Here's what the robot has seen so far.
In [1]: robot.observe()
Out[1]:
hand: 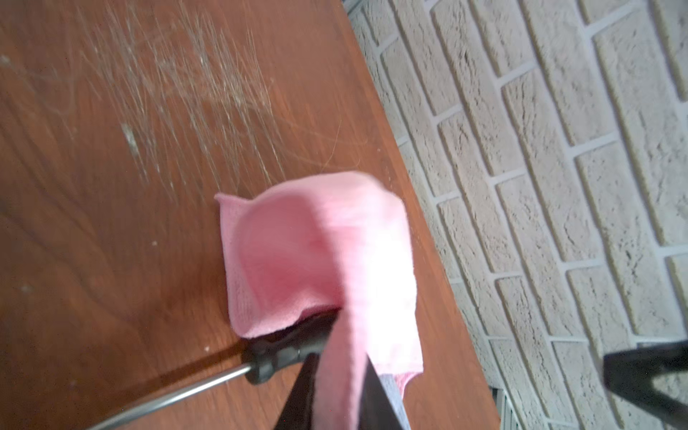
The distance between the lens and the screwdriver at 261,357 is 13 cm.
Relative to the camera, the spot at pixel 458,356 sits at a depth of 37 cm.
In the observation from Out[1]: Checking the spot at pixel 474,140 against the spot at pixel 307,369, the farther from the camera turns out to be the spot at pixel 474,140.
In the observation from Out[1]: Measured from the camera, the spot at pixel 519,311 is 43 cm away.
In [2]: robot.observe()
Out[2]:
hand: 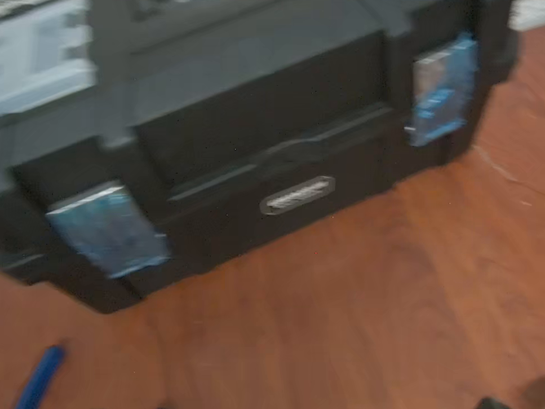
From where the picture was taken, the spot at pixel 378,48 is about 24 cm away.
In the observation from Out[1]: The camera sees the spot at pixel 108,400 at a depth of 10 cm.
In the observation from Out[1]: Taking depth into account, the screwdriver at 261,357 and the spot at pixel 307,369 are 7 cm apart.
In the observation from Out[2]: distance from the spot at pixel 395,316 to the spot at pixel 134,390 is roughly 22 cm
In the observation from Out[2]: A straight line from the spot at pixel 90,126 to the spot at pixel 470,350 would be 29 cm long.
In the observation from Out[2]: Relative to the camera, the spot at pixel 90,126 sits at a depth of 23 cm.
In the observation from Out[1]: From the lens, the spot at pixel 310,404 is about 7 cm away.
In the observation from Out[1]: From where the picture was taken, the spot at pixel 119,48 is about 14 cm away.
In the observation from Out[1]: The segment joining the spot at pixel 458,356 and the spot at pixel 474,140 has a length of 32 cm.
